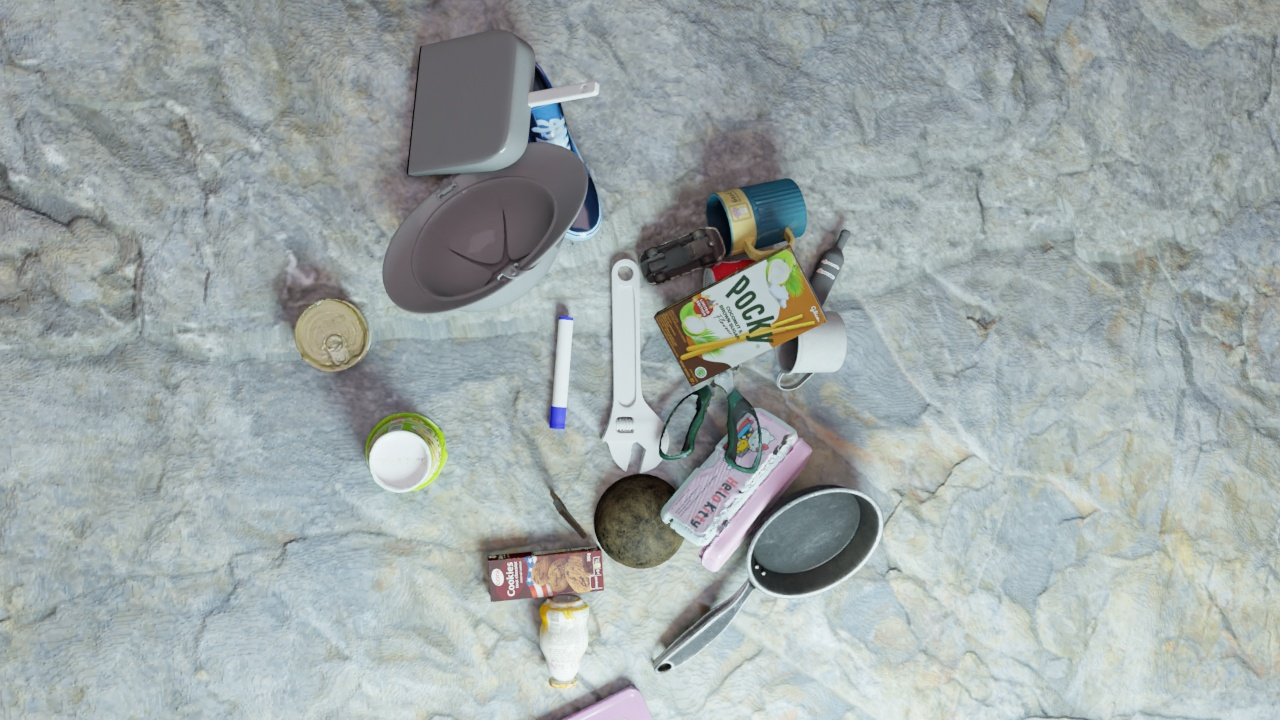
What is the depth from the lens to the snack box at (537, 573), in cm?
115.0
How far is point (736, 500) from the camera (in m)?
1.122
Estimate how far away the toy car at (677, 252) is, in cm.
117.0
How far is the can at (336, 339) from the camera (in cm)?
109.8
